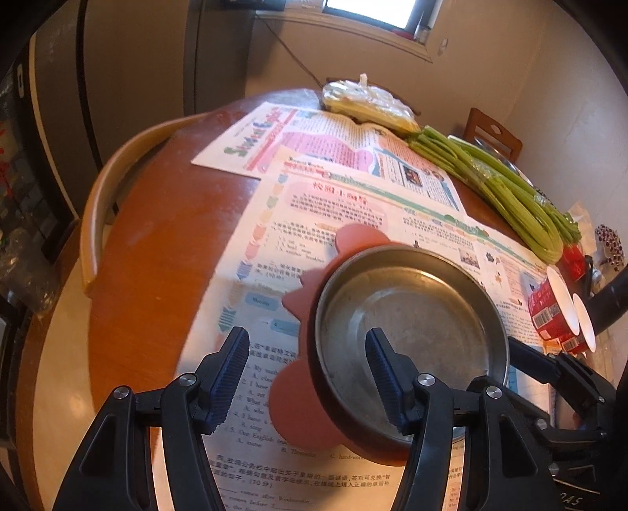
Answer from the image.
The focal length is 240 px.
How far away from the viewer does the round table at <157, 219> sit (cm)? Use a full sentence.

In this image, the depth of the round table at <157, 219> is roughly 18.4 cm.

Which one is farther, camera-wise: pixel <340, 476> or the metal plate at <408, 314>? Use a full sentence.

Given pixel <340, 476> and the metal plate at <408, 314>, the farther one from the lens is the metal plate at <408, 314>.

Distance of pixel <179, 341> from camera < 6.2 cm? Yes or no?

No.

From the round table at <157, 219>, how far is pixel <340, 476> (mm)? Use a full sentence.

The estimated distance from pixel <340, 476> to the round table at <157, 219> is 243 mm.

